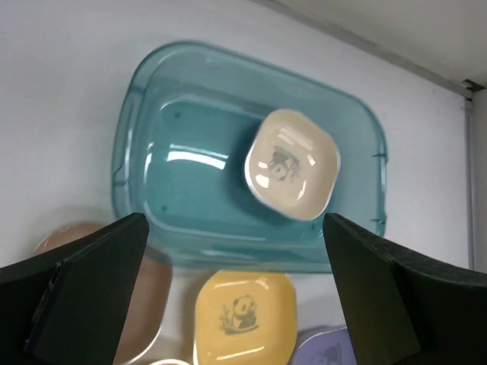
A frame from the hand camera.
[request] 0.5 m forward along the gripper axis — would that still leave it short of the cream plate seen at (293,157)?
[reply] no
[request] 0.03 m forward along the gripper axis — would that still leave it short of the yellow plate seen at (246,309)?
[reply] yes
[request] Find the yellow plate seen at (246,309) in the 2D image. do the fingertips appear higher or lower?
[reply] higher
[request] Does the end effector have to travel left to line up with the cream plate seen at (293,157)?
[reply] no
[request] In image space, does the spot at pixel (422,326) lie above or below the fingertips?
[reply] below
